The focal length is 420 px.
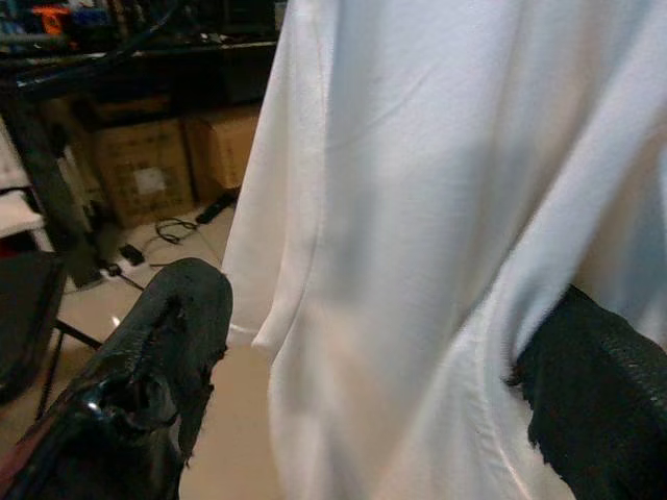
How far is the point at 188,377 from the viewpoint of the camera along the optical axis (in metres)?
0.074

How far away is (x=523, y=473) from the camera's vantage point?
8.8 centimetres

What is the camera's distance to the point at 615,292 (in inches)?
3.52

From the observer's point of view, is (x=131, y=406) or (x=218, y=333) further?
(x=218, y=333)

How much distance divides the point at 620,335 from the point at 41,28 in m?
1.345

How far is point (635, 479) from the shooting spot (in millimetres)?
64

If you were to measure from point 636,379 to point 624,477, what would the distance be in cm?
1.6

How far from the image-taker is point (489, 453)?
9.2cm

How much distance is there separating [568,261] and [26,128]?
125.6cm

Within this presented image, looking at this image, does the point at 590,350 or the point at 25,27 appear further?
the point at 25,27

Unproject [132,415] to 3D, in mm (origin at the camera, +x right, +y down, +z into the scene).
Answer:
(-29, 25, 60)

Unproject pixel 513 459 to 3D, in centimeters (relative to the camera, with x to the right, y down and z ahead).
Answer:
(3.9, 4.6, 8.9)

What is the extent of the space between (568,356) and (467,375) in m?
0.025

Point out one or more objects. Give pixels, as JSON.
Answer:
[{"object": "shirt", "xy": [416, 209]}]

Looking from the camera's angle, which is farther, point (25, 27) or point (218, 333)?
point (25, 27)

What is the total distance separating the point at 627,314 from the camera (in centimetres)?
8.9

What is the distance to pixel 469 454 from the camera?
97 millimetres

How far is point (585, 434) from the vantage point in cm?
7.1
